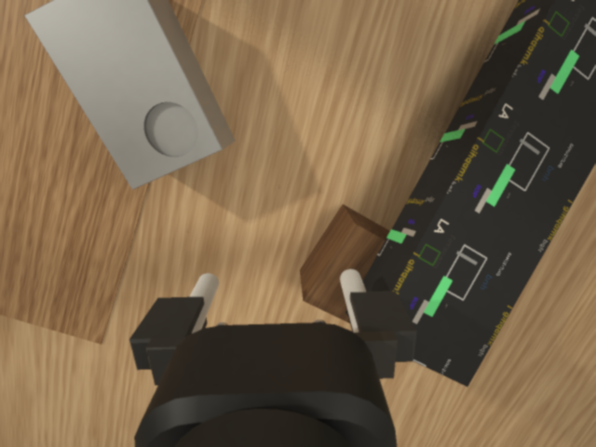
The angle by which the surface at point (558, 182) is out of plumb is 76 degrees.
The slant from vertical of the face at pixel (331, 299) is 90 degrees.
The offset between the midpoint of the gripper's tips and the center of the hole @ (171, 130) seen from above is 10 centimeters.
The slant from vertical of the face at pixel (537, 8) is 0 degrees.
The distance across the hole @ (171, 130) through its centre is 3 centimeters.
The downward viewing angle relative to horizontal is 70 degrees.
